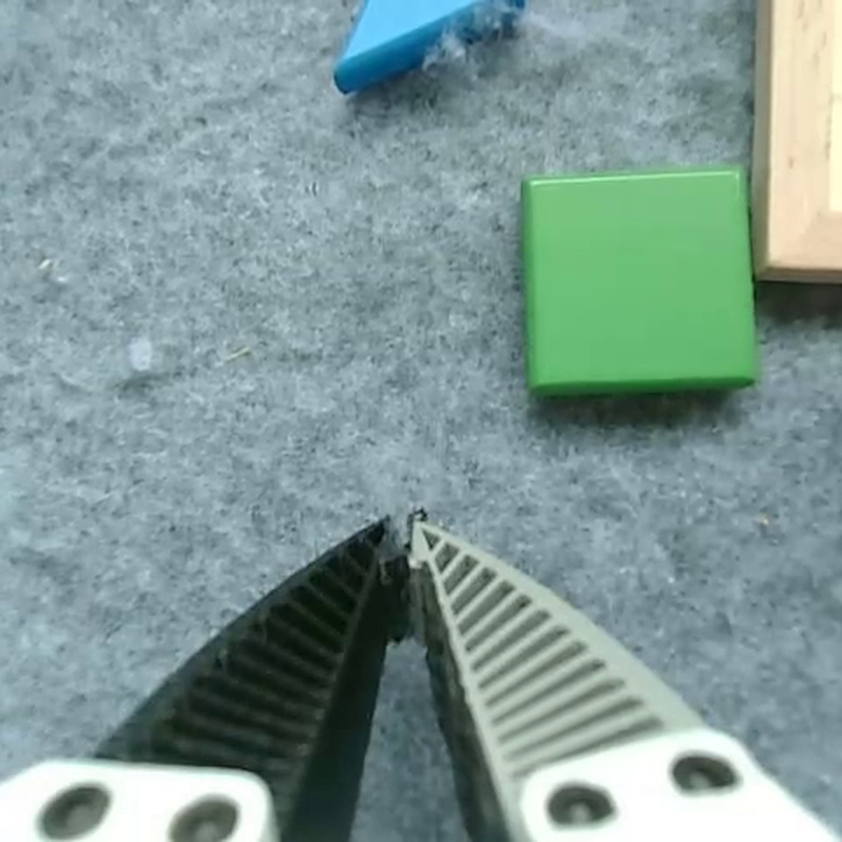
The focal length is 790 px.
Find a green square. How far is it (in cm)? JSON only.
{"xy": [641, 279], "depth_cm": 12.4}
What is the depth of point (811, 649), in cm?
12.8
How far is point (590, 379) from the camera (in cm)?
12.4
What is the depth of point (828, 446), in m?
0.130
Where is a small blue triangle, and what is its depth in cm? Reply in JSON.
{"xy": [406, 32], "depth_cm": 13.0}
